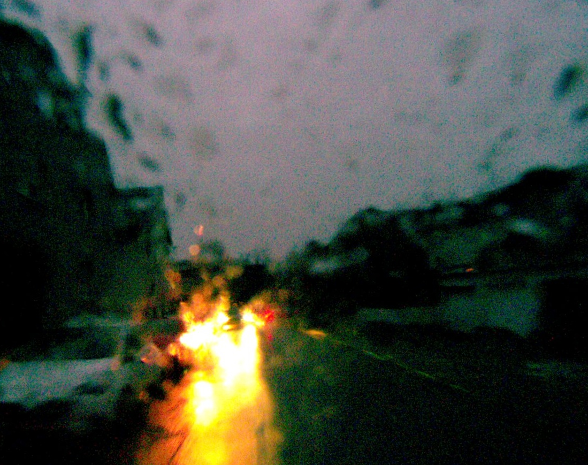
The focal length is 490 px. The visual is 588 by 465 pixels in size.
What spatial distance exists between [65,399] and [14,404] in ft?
1.83

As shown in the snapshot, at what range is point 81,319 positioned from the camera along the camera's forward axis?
52.4 feet

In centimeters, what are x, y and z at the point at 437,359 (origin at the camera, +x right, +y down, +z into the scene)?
(415, 371, 1425)

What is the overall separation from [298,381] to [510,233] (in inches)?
907

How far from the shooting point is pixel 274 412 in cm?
772

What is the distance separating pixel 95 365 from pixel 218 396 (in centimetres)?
357

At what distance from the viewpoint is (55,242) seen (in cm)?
1434

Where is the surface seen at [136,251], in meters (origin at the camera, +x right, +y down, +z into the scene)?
(-8.42, 0.99, 25.26)

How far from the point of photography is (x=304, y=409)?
7.98m

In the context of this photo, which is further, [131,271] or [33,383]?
[131,271]

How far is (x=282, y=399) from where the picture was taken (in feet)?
28.9

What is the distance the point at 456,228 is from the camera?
1343 inches

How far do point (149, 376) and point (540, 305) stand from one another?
15.1 meters

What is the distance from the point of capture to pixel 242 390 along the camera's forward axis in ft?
30.8

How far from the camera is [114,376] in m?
5.87

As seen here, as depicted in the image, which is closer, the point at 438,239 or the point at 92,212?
the point at 92,212

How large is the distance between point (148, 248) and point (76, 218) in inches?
364

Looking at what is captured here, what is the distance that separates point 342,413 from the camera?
7648 mm

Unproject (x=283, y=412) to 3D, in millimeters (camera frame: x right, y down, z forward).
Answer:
(-202, 2965, 7724)

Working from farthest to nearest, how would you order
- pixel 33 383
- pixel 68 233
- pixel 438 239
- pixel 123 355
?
pixel 438 239
pixel 68 233
pixel 123 355
pixel 33 383

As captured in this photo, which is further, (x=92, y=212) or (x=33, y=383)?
(x=92, y=212)

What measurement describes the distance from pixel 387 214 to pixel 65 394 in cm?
4646

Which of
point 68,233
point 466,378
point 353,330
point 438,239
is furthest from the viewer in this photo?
point 438,239
